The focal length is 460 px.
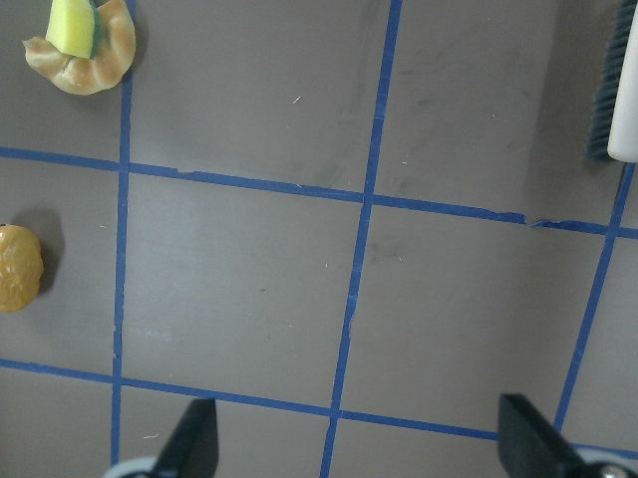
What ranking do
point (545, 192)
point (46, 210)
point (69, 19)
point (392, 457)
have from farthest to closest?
point (392, 457), point (46, 210), point (545, 192), point (69, 19)

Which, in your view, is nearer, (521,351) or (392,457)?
(521,351)

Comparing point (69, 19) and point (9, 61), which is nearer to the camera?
point (69, 19)

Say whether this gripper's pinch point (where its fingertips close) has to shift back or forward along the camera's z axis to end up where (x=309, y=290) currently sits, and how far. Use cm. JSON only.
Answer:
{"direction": "forward", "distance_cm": 32.1}

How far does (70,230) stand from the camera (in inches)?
19.04

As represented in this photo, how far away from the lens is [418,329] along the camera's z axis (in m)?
0.484

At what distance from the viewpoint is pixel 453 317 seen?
0.478 metres

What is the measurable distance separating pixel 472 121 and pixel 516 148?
0.163 ft

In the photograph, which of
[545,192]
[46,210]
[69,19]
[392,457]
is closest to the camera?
[69,19]

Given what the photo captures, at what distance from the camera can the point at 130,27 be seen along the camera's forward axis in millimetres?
423

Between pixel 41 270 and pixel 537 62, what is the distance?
1.729 ft

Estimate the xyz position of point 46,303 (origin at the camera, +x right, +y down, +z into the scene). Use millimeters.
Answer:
(-299, 68, 504)

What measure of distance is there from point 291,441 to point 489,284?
280 mm

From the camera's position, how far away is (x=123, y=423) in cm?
53.3

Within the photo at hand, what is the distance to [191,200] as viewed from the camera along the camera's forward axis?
1.536 feet

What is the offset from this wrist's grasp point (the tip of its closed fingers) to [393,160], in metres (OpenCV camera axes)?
(0.058, -0.135, 0.286)

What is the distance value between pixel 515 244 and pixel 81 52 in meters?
0.441

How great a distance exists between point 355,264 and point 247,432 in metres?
0.233

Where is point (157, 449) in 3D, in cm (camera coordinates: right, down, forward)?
(-19.0, 24.4, 53.7)

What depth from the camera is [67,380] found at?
20.64 inches

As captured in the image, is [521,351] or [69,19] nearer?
[69,19]

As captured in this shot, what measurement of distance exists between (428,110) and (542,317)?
9.45 inches

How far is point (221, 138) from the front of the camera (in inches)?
17.82

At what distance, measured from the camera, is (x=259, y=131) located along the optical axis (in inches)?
17.66

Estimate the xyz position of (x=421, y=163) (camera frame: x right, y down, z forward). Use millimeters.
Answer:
(97, -74, 445)

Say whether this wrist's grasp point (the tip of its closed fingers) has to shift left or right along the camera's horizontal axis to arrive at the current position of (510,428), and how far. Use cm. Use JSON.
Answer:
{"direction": "right", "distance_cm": 4.4}

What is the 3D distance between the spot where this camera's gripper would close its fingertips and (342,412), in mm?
376
